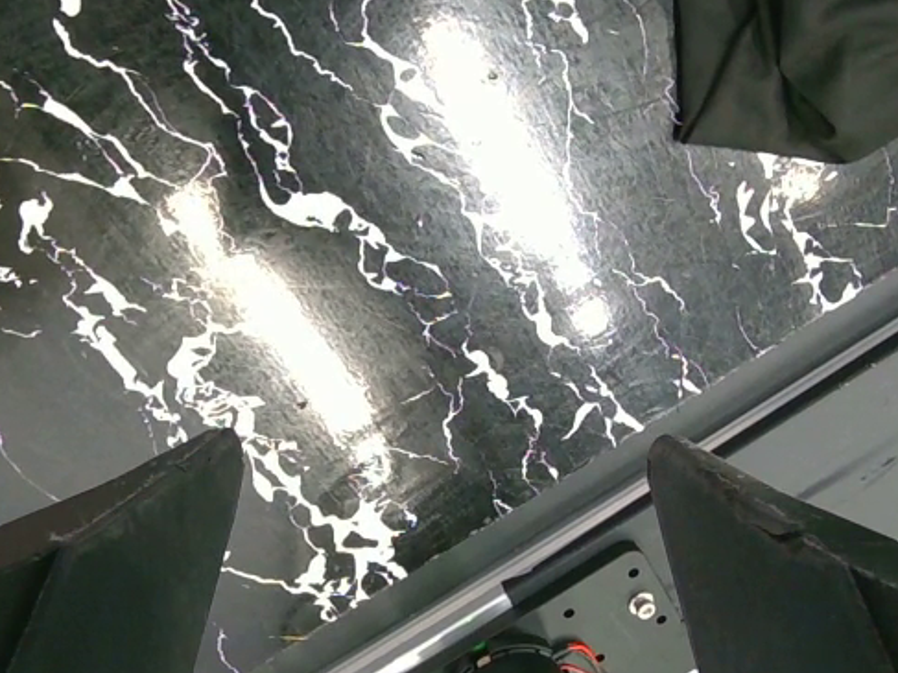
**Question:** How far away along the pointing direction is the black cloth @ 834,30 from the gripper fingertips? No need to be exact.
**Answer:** Approx. 7 inches.

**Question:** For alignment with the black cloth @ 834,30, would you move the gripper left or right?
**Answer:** Right.

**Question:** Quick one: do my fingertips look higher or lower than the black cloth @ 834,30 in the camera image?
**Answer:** Lower.

